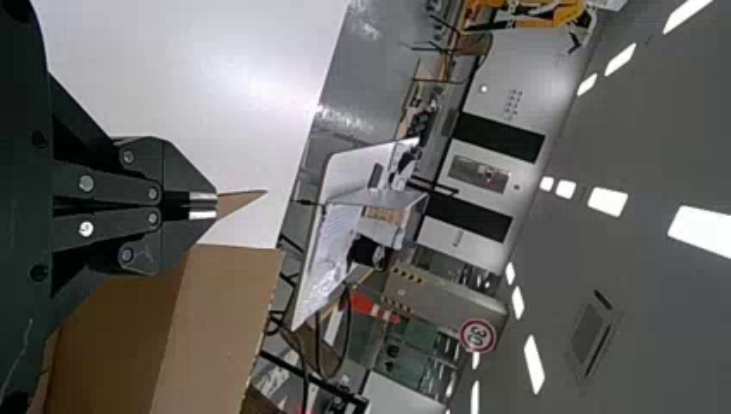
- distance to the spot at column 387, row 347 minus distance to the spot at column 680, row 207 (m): 7.2
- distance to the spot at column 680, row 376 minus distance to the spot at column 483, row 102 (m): -7.1
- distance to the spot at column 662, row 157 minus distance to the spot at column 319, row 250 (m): 2.6
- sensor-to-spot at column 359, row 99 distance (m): 3.2
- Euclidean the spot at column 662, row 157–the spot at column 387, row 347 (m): 8.3
